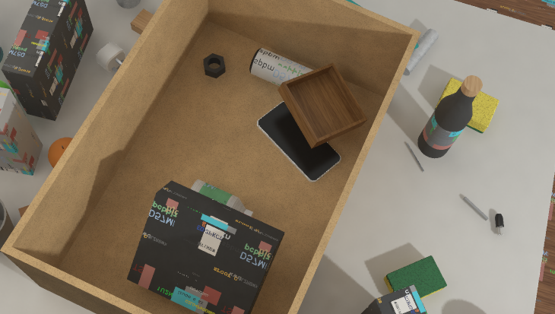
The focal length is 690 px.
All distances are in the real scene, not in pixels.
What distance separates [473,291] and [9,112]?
2.683ft

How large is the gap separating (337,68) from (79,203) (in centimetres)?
53.3

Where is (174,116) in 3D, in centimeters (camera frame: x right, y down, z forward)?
(-19.0, -7.4, 127.8)

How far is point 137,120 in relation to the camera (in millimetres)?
1217

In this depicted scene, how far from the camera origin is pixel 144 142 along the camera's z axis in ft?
4.112

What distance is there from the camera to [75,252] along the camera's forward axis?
1.166 m

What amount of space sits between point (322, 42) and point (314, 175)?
24.3 cm

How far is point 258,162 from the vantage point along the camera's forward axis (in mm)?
1254

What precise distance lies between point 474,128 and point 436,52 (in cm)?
18.0

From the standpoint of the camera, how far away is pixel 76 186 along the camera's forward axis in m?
1.074

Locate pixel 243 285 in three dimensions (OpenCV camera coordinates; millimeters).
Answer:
(-52, 198, 1063)

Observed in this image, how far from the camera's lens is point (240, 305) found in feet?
3.522

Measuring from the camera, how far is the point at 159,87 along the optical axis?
1250mm

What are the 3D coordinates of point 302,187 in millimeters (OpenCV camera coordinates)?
(45, 55, 1240)

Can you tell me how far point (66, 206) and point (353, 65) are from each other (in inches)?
22.33

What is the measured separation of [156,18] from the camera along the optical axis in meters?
1.104

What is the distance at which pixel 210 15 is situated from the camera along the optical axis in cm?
134.6
